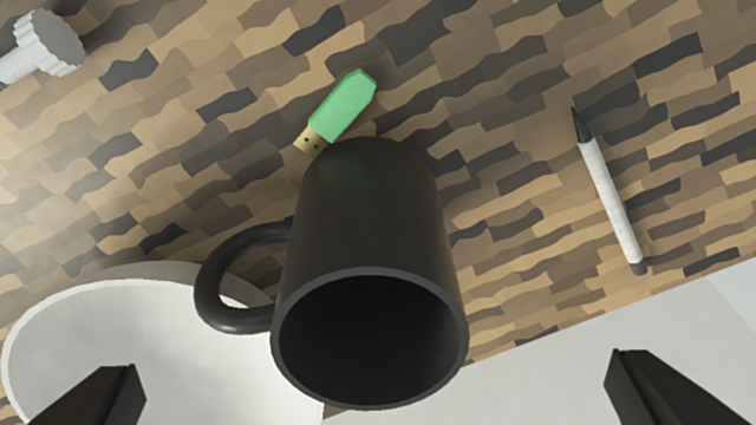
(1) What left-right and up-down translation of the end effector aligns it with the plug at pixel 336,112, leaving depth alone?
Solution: 14 mm left, 1 mm up
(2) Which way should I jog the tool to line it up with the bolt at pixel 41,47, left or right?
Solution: Left
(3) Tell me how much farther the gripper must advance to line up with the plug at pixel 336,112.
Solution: 144 mm
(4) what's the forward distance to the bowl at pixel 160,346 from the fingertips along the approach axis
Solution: 152 mm
